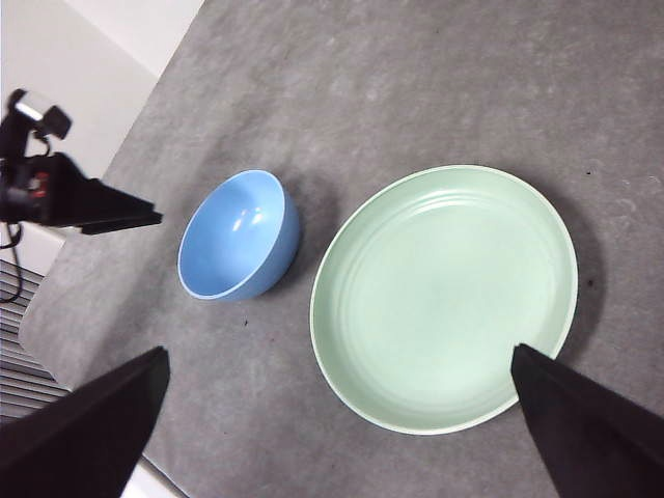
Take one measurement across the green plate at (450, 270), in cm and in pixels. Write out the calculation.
True size ≈ 19.3 cm
Edges: (349, 405), (536, 191)
Size in the image = √((536 - 349)² + (405 - 191)²) = 284 px
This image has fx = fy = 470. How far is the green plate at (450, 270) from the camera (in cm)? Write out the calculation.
Distance = focal length × true size / size in the image = 470 × 19.3 / 284 = 31.9 cm
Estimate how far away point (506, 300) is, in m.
0.317
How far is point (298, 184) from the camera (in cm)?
49.9
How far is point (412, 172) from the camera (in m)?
0.417
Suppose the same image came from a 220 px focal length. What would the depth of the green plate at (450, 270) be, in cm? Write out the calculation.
Distance = focal length × true size / size in the image = 220 × 19.3 / 284 = 15.0 cm
